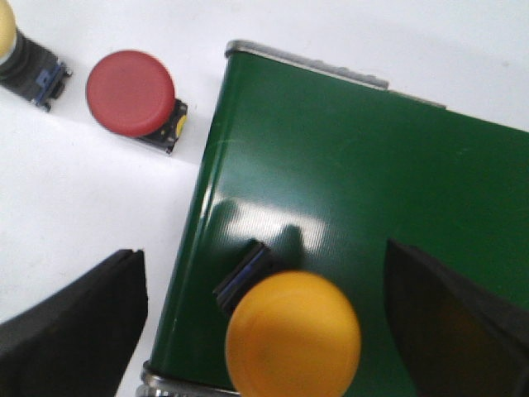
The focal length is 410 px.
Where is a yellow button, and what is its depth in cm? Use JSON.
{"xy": [293, 337], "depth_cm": 11.9}
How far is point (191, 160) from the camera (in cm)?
25.8
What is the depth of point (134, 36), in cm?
25.9
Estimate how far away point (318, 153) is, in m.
0.198
